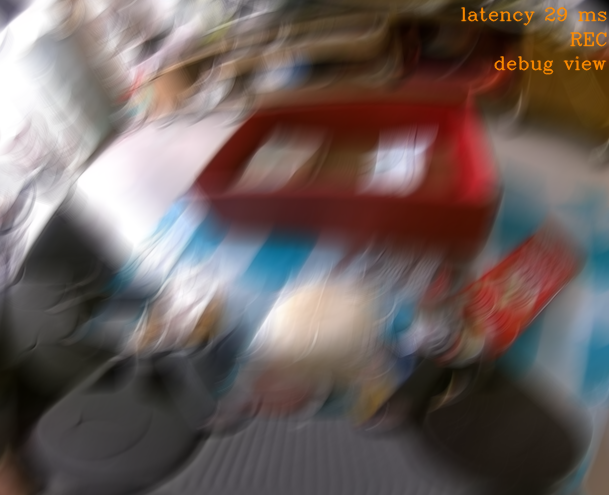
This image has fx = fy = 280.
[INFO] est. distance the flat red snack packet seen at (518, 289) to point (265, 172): 26.8 cm
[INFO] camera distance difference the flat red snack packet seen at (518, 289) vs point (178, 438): 13.2 cm
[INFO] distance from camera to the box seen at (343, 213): 23.4 cm
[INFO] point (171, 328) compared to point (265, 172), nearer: Point (171, 328)
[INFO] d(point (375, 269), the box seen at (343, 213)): 5.3 cm
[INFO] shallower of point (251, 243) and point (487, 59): Point (251, 243)
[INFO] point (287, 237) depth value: 28.7 cm
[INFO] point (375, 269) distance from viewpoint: 22.4 cm
